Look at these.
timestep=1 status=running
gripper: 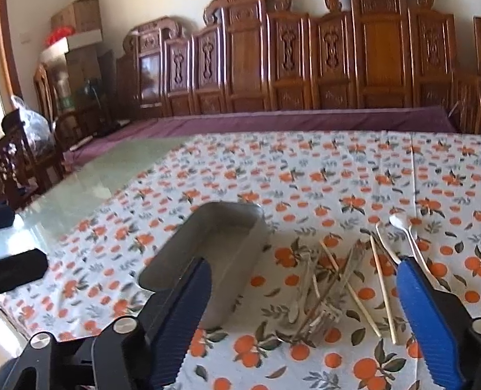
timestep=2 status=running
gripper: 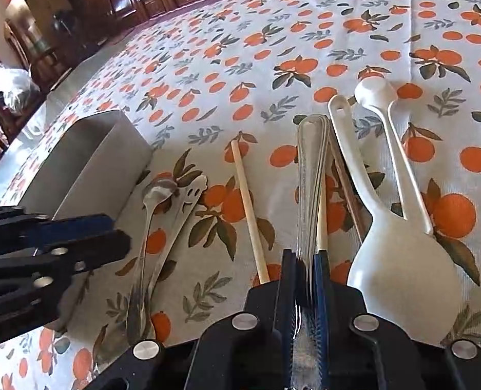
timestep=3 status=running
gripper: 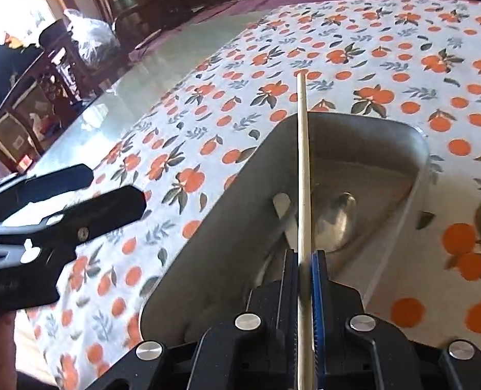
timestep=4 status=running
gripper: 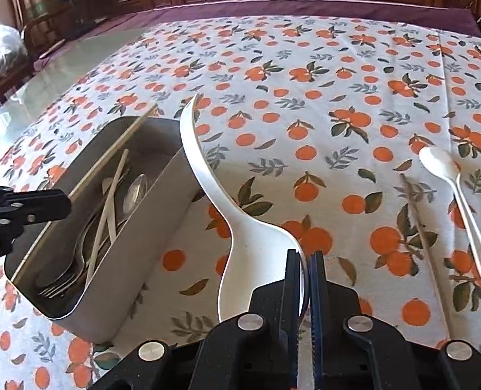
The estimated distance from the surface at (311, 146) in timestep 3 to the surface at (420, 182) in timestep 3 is 0.12 m.
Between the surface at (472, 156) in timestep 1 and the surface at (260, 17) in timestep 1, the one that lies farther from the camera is the surface at (260, 17) in timestep 1.
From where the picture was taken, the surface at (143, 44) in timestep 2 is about 0.66 m away.
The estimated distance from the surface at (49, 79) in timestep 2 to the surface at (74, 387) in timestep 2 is 1.92 m.
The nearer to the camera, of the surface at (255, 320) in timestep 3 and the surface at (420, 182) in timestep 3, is the surface at (255, 320) in timestep 3.
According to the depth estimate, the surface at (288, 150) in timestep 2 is 0.23 m from the camera.
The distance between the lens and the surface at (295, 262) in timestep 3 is 0.11 m.
